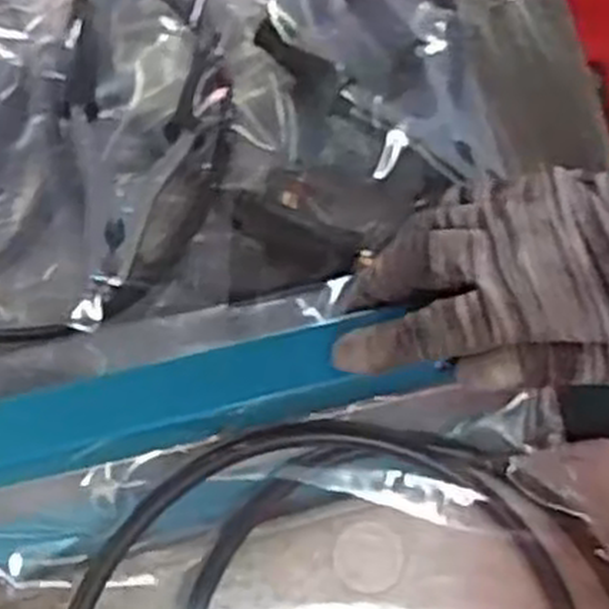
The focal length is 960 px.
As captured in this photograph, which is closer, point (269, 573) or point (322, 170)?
point (269, 573)

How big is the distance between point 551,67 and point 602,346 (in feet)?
0.929

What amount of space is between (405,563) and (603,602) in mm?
79

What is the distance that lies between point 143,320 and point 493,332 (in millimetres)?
196

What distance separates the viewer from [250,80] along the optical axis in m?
0.555

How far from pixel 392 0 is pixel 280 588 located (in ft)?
1.147

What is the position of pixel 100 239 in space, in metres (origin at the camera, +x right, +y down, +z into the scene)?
(-0.102, -0.032, 0.480)

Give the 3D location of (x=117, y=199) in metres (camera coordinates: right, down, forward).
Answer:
(-0.093, -0.052, 0.479)

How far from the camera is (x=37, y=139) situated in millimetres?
491

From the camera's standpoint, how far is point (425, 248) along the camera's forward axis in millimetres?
369

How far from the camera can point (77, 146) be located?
0.486m

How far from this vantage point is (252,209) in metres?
0.499

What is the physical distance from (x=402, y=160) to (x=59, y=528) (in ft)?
0.885

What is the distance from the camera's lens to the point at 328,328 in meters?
0.382

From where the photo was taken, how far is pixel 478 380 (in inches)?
14.18

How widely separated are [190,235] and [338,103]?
111 mm

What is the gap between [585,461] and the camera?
0.424 m

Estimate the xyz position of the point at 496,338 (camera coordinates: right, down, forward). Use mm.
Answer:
(67, 13, 347)

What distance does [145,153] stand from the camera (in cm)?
51.7
